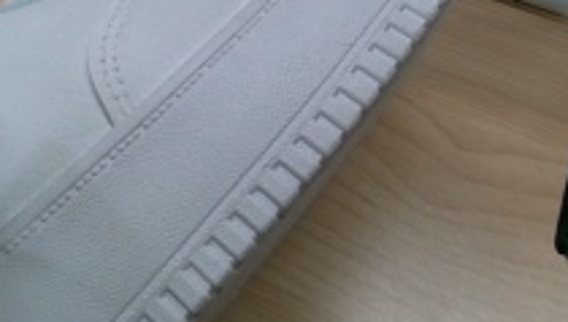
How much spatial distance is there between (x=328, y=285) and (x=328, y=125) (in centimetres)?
9.1

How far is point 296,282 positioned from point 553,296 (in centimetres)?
7.6

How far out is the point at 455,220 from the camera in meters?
0.201

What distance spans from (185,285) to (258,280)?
0.098 m

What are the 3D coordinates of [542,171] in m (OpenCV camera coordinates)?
(0.086, 0.003, 0.210)

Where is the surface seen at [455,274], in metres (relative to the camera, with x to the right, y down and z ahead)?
(0.052, 0.034, 0.192)

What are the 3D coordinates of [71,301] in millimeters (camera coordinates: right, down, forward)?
(-33, 22, 91)

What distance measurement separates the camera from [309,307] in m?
0.186

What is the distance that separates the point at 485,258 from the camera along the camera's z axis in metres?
0.195

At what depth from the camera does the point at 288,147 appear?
0.106m

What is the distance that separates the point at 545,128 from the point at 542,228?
0.039 m

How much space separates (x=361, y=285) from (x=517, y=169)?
0.069 metres

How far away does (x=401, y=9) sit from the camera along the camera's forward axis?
13.1 cm

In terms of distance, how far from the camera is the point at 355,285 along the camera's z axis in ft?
0.622

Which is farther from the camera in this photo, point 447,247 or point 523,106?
point 523,106

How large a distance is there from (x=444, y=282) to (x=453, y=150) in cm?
4.8

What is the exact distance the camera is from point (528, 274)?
0.193 meters

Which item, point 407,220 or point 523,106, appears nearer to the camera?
point 407,220

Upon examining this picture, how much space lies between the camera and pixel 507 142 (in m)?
0.216

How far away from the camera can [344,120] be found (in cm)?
11.0
